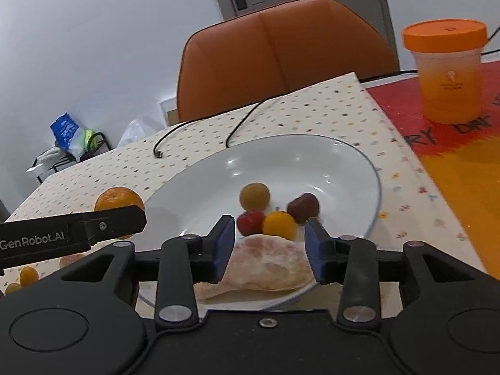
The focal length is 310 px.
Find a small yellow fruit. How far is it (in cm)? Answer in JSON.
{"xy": [279, 224], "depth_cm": 21.9}
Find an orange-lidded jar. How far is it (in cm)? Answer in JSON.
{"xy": [447, 48], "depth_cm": 26.4}
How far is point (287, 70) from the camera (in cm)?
68.5
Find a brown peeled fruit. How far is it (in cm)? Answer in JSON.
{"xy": [304, 207], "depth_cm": 22.9}
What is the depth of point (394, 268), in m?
0.083
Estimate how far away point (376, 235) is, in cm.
21.1
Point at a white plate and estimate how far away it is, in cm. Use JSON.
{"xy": [325, 167], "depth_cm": 26.9}
